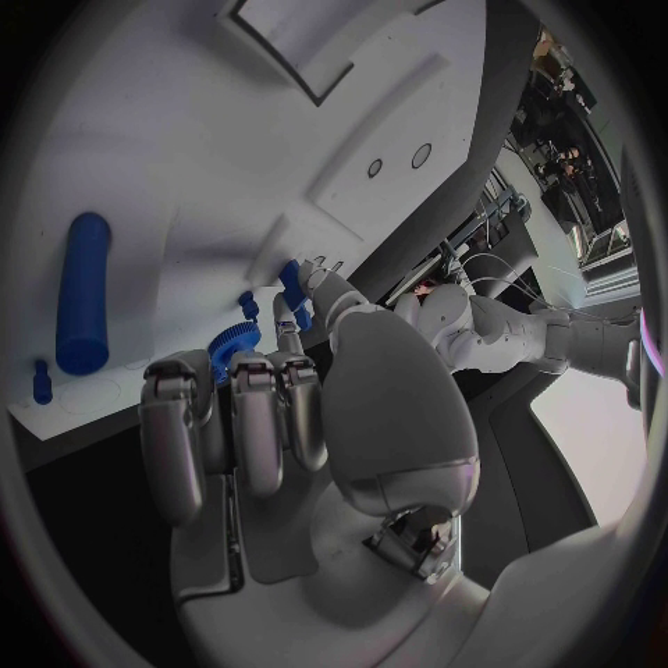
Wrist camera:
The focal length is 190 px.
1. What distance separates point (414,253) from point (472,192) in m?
around 0.182 m
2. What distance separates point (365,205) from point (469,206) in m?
around 0.441 m
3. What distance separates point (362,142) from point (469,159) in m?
around 0.227 m
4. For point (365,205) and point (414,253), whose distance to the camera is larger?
point (414,253)
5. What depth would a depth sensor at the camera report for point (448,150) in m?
around 0.126 m
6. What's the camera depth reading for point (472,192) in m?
around 0.288 m
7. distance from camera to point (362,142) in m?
around 0.083 m
